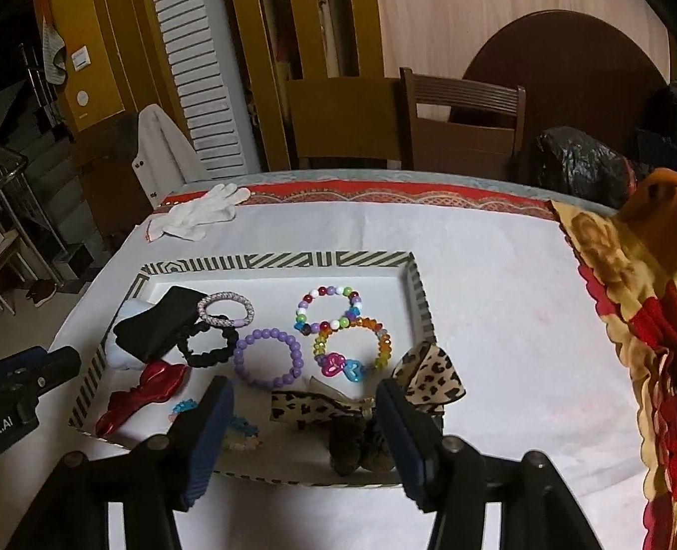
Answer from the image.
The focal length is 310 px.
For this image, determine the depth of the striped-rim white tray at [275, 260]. About 33.3 centimetres.
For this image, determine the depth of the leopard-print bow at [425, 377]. About 18.9 centimetres.
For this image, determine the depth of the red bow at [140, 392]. About 22.2 centimetres.
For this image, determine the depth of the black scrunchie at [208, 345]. About 28.7 centimetres.
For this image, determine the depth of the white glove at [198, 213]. About 46.8 centimetres.
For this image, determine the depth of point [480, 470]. About 6.1 centimetres.
